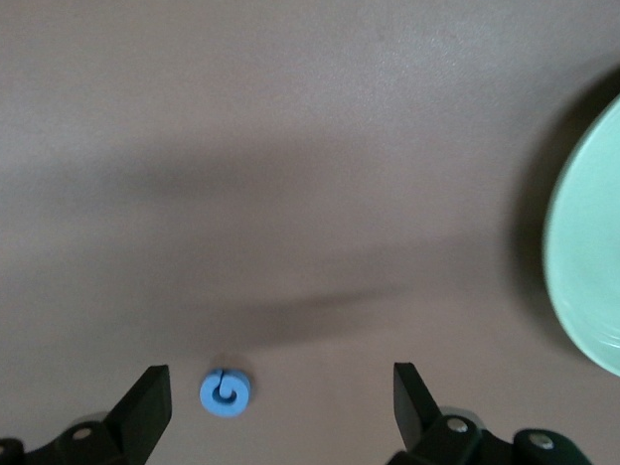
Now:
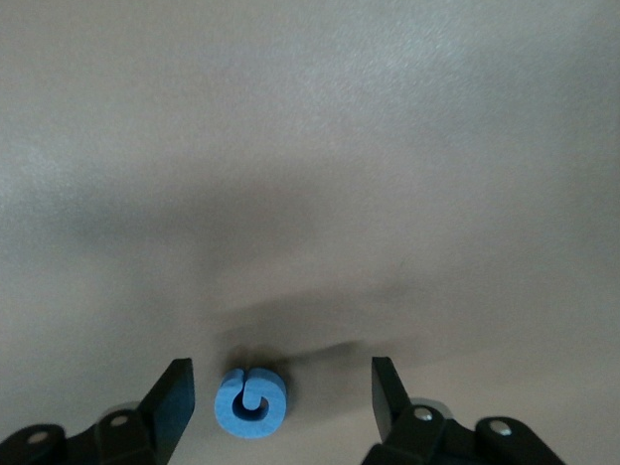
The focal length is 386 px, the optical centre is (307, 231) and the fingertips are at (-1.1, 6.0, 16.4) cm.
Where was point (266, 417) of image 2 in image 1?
[235, 403]
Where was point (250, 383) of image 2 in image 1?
[226, 379]
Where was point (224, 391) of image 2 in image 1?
[207, 383]
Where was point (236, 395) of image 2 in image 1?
[215, 387]
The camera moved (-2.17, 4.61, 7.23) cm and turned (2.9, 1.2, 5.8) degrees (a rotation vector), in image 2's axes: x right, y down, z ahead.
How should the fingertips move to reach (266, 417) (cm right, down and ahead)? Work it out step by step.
In image 1: (235, 403)
Lens distortion: small
Corrected for the turn = (235, 403) rotated by (-2.9, -1.2, -5.8) degrees = (244, 435)
Disparity in x = 244 − 266 = -22 px
Pixels from centre = 244 − 307 = -63 px
Depth = (focal length × move right − pixels from centre × move ahead) / disparity = (386 × (-2.17) − (-63) × 7.23) / (-22) = (-837.62 − (-455.49)) / (-22) = -382.13 / (-22) = 17.4 cm
Right of the camera = (x − centre x) × depth / focal length = (266 − 307) × 17.4 / 386 = -1.8 cm
Down from the camera = (y − centre y) × depth / focal length = (417 − 231) × 17.4 / 386 = 8.4 cm
From the fingertips = (right, down, depth) − fingertips = (-1.8, 8.4, 17.4) − (-1.1, 6.0, 16.4) = (-0.7, 2.4, 1.0) cm
Is that point where the fingertips would close? no
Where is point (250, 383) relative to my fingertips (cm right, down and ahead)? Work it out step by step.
In image 1: (226, 379)
Lens distortion: small
Corrected for the turn = (226, 379) rotated by (-2.9, -1.2, -5.8) degrees = (232, 411)
Disparity in y = 411 − 383 = 28 px
Pixels from centre = 411 − 231 = 180 px
Depth = (focal length × move down − pixels from centre × move ahead) / disparity = (386 × 4.61 − 180 × 7.23) / 28 = (1779.46 − 1301.4) / 28 = 478.06 / 28 = 17.1 cm
Right of the camera = (x − centre x) × depth / focal length = (250 − 307) × 17.1 / 386 = -2.5 cm
Down from the camera = (y − centre y) × depth / focal length = (383 − 231) × 17.1 / 386 = 6.7 cm
From the fingertips = (right, down, depth) − fingertips = (-2.5, 6.7, 17.1) − (-1.1, 6.0, 16.4) = (-1.4, 0.7, 0.7) cm
Is that point where the fingertips would close? maybe
